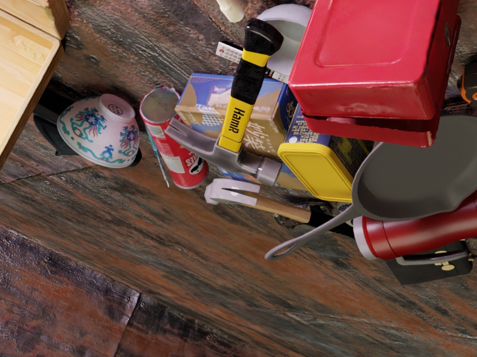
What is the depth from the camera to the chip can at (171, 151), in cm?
97.6
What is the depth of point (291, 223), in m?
1.08
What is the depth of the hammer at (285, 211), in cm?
101.4
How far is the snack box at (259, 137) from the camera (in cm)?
85.9
